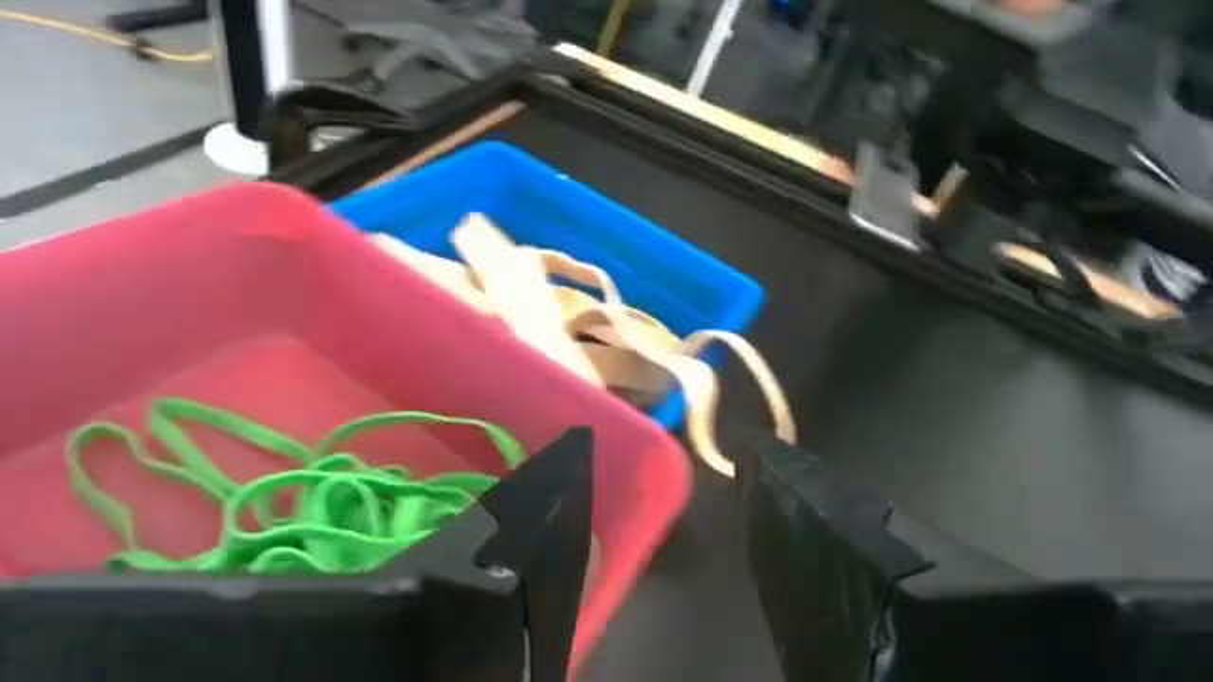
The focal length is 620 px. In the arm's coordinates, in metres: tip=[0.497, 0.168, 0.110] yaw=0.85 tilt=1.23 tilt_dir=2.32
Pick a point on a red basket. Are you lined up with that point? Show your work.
Red basket: pixel (285, 360)
Going straight down, the gripper lands at: (592, 601)
Error right in the picture: about -0.115 m
Error up in the picture: about 0.109 m
Picture right, in the arm's axes = (cos(yaw), sin(yaw)) = (cos(0.85), sin(0.85)) = (0.660, 0.751)
Picture up, in the arm's axes = (-sin(yaw), cos(yaw)) = (-0.751, 0.660)
Move = error right * picture right + error up * picture up = -0.115 * (0.660, 0.751) + 0.109 * (-0.751, 0.660) = (-0.158, -0.014) m
Target = tip + move = (0.497, 0.168) + (-0.158, -0.014) = (0.339, 0.154) m
Length of the move = sqrt((-0.158)^2 + (-0.014)^2) = 0.159 m
Lined up (within 0.02 m)? 0.159 >= 0.02, so no
